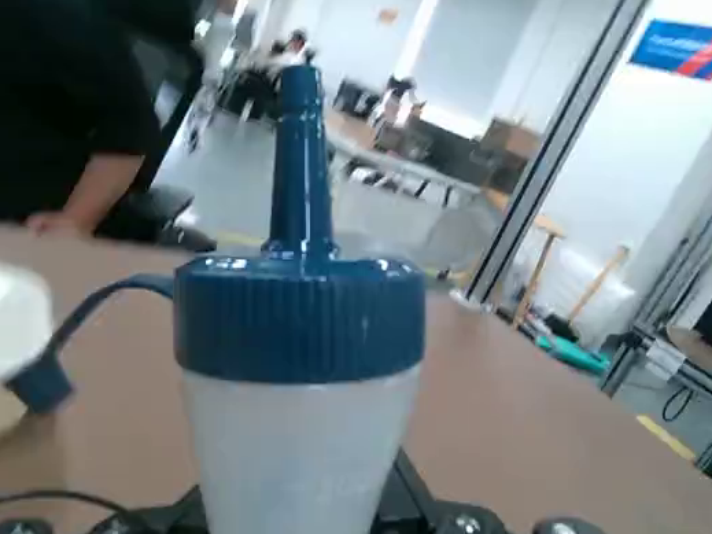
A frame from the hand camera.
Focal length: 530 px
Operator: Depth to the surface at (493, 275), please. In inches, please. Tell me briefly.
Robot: It's 35.9 inches away.
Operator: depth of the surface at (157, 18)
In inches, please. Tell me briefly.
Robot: About 42.5 inches.
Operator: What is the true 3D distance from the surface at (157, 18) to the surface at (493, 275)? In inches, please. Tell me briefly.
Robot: ~32.9 inches
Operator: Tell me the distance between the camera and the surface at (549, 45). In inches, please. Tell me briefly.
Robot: 181.4 inches, roughly.
